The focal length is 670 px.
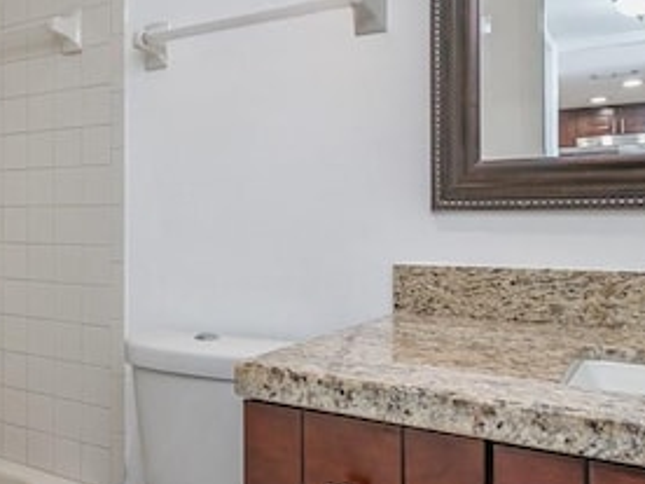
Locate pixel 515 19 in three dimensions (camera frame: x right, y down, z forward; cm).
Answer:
(36, -43, 139)

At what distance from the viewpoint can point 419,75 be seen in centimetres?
146

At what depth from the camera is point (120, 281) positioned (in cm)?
178

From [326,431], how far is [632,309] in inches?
27.5

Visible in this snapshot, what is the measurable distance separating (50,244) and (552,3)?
141 centimetres

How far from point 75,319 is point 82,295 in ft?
0.24

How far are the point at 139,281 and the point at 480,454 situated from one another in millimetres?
1196

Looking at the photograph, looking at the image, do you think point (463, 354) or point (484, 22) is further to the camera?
point (484, 22)

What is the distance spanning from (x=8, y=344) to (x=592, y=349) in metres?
1.61

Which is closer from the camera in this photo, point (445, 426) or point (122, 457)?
point (445, 426)

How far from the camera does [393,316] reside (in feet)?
4.67

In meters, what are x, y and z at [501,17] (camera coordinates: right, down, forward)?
(0.33, -0.44, 1.39)

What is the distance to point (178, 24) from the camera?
1.70 m

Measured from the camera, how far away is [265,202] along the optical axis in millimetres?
1610

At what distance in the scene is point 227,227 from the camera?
1.66 metres

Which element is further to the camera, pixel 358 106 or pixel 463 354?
pixel 358 106

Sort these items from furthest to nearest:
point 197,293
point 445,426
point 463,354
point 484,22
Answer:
1. point 197,293
2. point 484,22
3. point 463,354
4. point 445,426

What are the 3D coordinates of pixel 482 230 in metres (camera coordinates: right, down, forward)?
(0.30, -0.02, 1.42)

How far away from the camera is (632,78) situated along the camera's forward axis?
131 cm

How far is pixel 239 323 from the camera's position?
5.39 feet

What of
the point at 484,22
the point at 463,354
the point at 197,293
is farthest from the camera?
the point at 197,293

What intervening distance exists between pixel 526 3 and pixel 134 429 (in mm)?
1372

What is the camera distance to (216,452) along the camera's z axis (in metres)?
1.43
